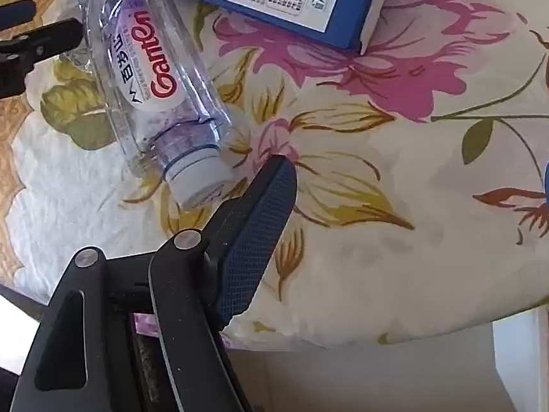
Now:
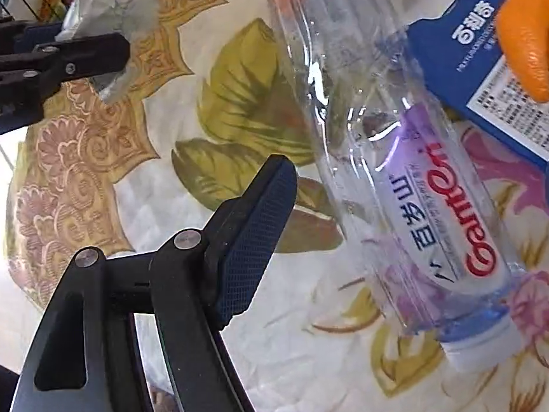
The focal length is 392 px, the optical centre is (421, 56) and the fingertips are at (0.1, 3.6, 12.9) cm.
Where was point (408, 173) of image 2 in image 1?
[121, 32]
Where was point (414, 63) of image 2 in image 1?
out of view
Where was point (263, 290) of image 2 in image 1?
[94, 182]
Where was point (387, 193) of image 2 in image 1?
[112, 51]
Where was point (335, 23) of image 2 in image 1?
out of view
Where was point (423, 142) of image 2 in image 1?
[133, 10]
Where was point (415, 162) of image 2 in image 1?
[125, 23]
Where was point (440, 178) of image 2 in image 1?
[140, 31]
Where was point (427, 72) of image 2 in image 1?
out of view
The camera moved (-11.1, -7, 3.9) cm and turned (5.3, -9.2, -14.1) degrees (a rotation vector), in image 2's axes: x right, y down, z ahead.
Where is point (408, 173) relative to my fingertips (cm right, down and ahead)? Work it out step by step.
In image 1: (121, 32)
Lens distortion: too large to triangulate
Depth by eye ~ 13.3 cm
Right of the camera = (x - centre x) * depth / focal length = (408 - 421) * 13.3 / 392 = -0.4 cm
Down from the camera = (y - centre y) * depth / focal length = (173 - 56) * 13.3 / 392 = 4.0 cm
Offset = (right, down, depth) - fingertips = (-0.4, 4.0, 13.3) - (0.1, 3.6, 12.9) = (-0.5, 0.4, 0.4) cm
If I closed now, would that point be between the fingertips? yes
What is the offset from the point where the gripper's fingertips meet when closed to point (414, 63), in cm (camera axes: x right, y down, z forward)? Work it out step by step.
In image 1: out of view, so can't triangulate
Depth by eye ~ 16.7 cm
Right of the camera = (x - centre x) * depth / focal length = (414 - 421) * 16.7 / 392 = -0.3 cm
Down from the camera = (y - centre y) * depth / focal length = (63 - 56) * 16.7 / 392 = 0.3 cm
Offset = (right, down, depth) - fingertips = (-0.3, 0.3, 16.7) - (0.1, 3.6, 12.9) = (-0.4, -3.3, 3.8) cm
If I closed now, would that point be between the fingertips? no
